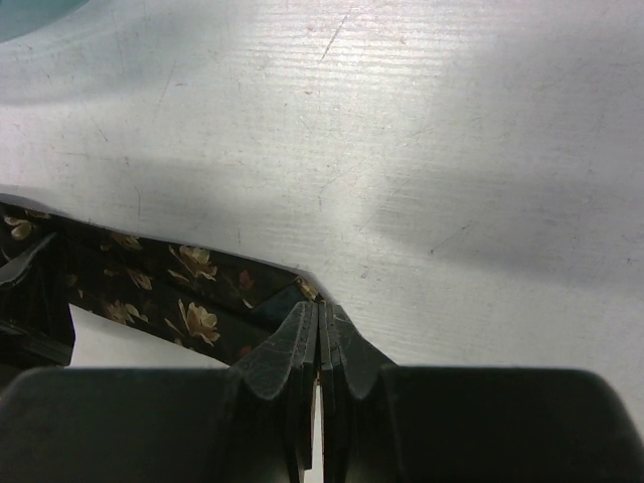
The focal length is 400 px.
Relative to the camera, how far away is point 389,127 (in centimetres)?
16.9

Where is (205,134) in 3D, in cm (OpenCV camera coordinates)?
(-5.8, -5.4, 20.1)

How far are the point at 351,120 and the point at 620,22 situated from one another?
0.322 feet

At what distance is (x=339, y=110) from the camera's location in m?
0.17

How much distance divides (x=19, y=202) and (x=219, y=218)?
0.16 meters

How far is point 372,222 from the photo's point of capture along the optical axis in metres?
0.19

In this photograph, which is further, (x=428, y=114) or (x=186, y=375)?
(x=428, y=114)

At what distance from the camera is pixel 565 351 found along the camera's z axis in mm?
177

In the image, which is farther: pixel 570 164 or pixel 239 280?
pixel 239 280

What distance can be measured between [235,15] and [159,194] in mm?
105

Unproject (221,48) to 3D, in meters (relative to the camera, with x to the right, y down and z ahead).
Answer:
(-0.045, -0.089, 0.182)

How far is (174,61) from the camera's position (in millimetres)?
193

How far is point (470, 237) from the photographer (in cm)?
17.4

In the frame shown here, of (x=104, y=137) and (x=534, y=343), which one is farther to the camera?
(x=104, y=137)

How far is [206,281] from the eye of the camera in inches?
9.23

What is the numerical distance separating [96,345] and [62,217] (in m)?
0.10

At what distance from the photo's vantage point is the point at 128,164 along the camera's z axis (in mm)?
225
